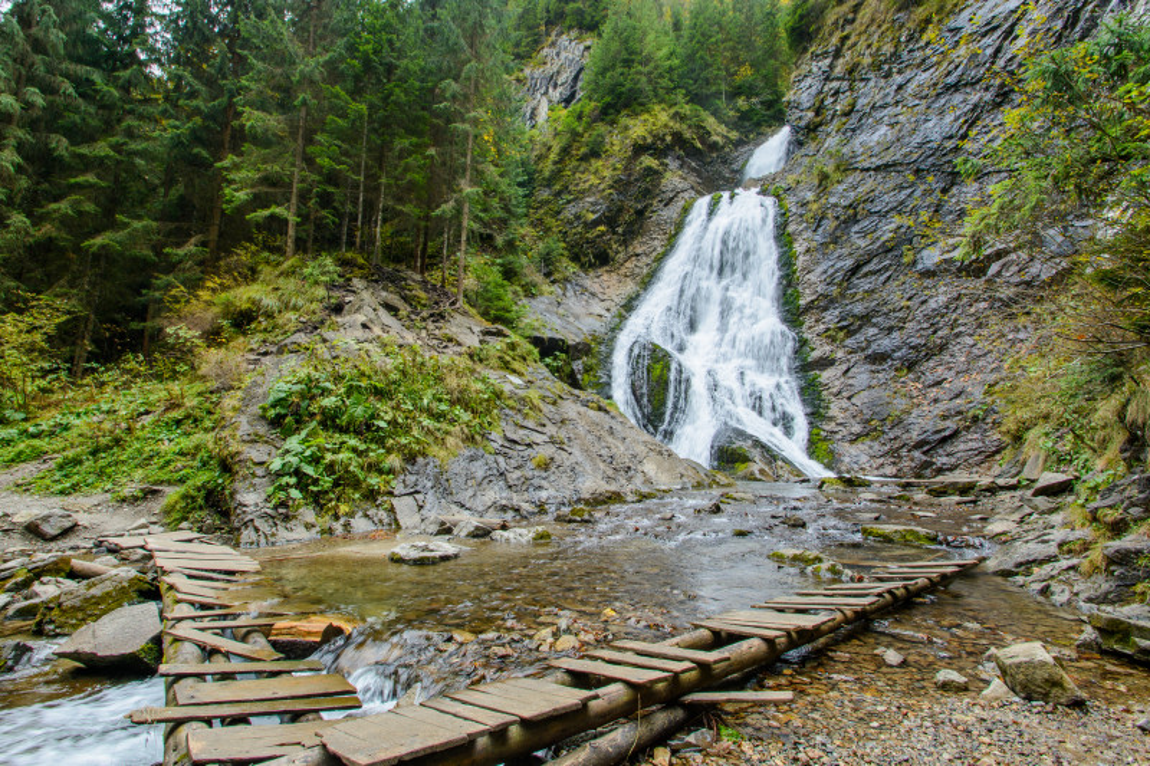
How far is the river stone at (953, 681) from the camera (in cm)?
321.3
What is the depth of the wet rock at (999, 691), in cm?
301.0
